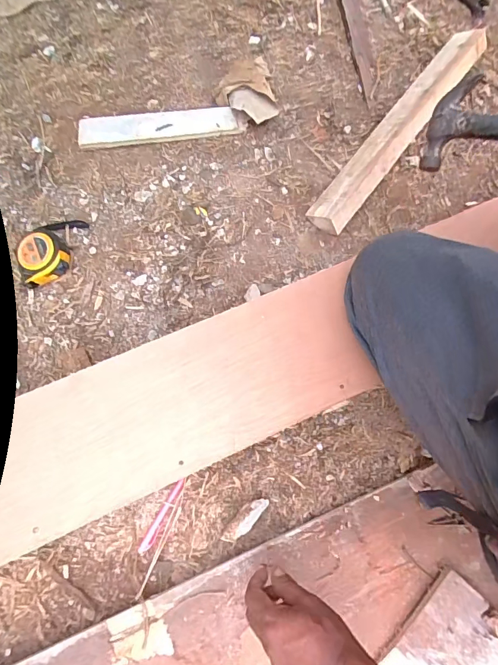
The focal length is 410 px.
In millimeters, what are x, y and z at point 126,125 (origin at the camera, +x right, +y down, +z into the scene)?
(-228, -386, 771)

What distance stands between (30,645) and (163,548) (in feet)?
0.67

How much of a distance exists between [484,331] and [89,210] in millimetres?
664

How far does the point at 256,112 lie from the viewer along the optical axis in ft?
2.48

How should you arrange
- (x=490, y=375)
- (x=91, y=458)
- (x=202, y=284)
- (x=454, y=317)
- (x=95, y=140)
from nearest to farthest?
(x=490, y=375)
(x=454, y=317)
(x=91, y=458)
(x=202, y=284)
(x=95, y=140)

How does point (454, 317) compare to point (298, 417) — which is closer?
point (454, 317)

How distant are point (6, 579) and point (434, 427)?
1.940ft

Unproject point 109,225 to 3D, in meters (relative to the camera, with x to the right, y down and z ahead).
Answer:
(-0.249, -0.191, 0.737)

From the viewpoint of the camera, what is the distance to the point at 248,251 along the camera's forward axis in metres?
0.70

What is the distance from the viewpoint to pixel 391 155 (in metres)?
0.70

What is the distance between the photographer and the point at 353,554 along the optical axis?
1.833ft

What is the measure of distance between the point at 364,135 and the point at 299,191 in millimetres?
182

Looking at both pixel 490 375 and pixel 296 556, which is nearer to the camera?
pixel 490 375

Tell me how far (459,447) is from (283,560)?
0.30 meters

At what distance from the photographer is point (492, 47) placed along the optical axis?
83.9cm

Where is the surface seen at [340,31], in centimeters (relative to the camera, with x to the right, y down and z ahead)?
(19.5, -64.4, 88.4)

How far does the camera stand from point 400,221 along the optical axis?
712mm

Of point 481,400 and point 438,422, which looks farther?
point 438,422

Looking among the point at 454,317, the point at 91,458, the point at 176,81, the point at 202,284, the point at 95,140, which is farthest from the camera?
the point at 176,81

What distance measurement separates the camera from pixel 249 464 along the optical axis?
2.005ft

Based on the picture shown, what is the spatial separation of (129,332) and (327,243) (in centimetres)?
36.2

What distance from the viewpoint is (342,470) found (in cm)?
60.8

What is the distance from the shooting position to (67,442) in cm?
52.9
